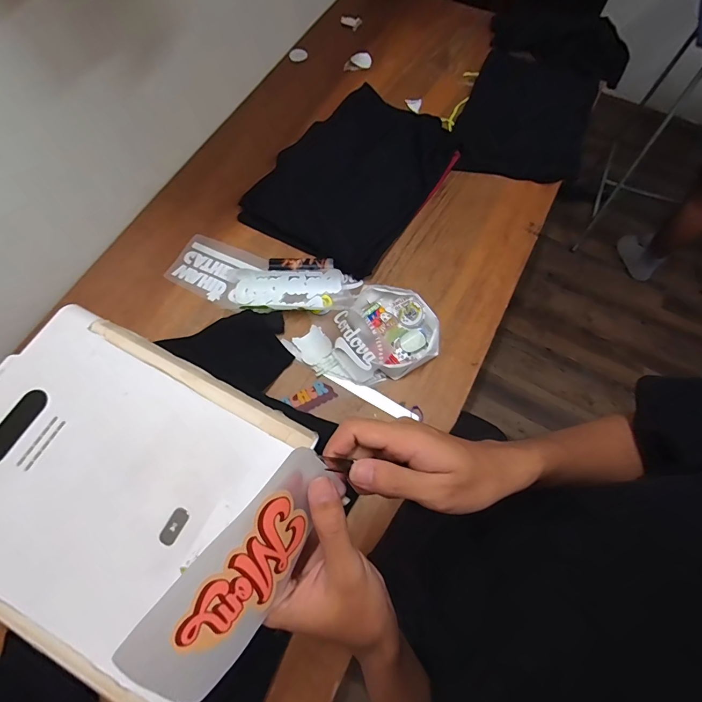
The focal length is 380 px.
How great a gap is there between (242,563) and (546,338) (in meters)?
1.775

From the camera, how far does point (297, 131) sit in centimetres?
109.3

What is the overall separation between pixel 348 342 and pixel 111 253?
2.091 ft

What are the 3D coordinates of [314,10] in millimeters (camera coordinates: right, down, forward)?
(-124, -1153, 1274)

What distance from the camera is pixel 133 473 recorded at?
559 mm

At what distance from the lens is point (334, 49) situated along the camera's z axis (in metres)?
1.144

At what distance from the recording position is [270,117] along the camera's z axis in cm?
111.2

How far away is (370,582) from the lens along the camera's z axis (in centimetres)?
23.8

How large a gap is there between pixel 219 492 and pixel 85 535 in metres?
0.188

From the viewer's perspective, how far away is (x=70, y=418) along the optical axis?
585 mm

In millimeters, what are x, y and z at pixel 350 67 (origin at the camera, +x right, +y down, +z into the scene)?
(-1, -841, 1115)

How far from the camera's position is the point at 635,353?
1.657 meters

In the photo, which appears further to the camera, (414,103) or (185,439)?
(414,103)

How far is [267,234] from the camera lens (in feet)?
3.043

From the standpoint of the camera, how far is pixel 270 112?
1.116 metres

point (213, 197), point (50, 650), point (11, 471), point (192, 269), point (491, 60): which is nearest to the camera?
point (50, 650)

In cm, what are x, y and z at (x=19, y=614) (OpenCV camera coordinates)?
(-43.2, 34.3, 49.0)

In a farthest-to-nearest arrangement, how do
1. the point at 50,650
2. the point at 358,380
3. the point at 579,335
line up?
the point at 579,335, the point at 358,380, the point at 50,650

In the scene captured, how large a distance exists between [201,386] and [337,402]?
0.272 metres

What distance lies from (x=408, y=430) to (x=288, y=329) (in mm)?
603

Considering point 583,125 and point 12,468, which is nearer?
point 12,468

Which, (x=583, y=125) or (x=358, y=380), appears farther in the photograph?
(x=583, y=125)

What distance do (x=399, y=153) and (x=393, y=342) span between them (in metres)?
0.494
